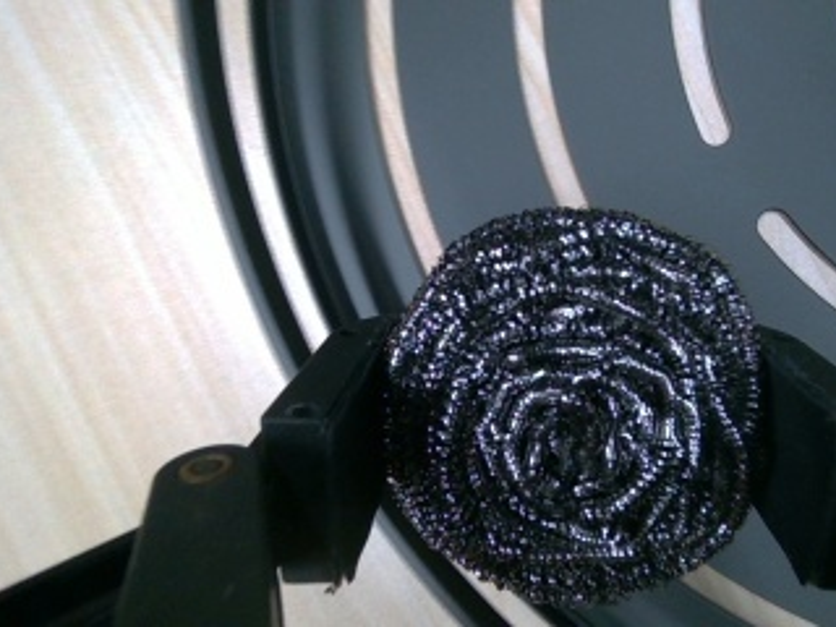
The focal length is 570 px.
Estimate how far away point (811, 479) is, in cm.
6.8
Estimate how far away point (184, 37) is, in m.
0.162
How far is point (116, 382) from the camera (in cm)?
17.1
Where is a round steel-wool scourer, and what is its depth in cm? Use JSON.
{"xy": [573, 419], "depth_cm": 6.3}
